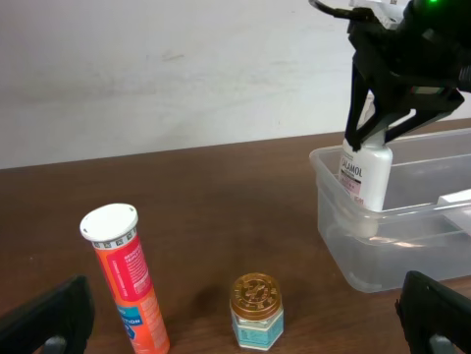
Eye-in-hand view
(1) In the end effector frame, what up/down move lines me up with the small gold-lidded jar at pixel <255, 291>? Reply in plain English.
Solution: A correction of 5 inches down.
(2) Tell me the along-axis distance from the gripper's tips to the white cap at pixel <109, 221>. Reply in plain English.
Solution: Estimated 4 inches.
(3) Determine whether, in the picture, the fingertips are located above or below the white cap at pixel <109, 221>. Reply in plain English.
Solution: In the picture, the fingertips are below the white cap at pixel <109, 221>.
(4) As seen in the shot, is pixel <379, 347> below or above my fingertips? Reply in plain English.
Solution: Pixel <379, 347> appears below the fingertips in the shot.
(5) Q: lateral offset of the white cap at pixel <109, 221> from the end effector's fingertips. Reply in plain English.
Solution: I'd say 3 inches left.
